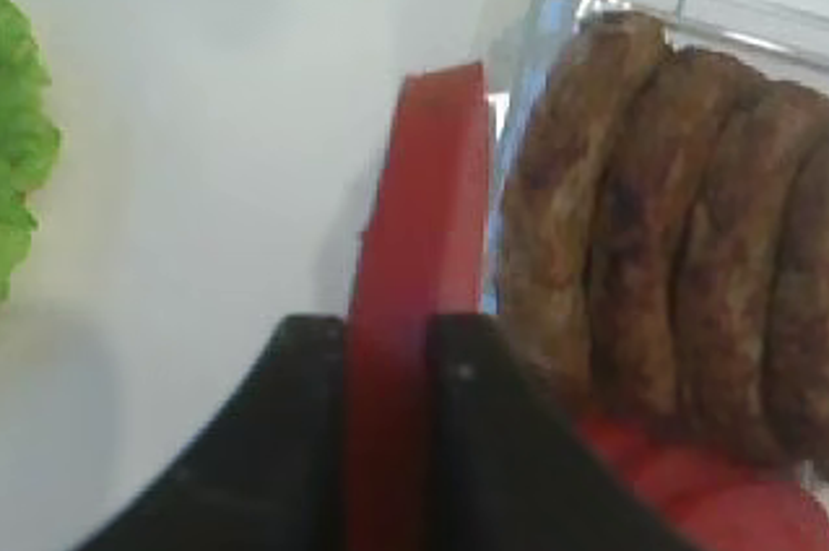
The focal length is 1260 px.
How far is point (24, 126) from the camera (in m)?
0.308
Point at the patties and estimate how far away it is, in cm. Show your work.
Pixel: (736, 271)
Opposite edges: (723, 446), (773, 83)
Size in pixels = sqrt((773 - 723)^2 + (446 - 83)^2) = 366 px
Actual size: about 8.5 cm
Depth = focal length * actual size / size in pixels = 1260 * 8.5 / 366 = 29.3 cm
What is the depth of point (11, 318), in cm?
32.1
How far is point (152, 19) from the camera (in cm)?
33.5
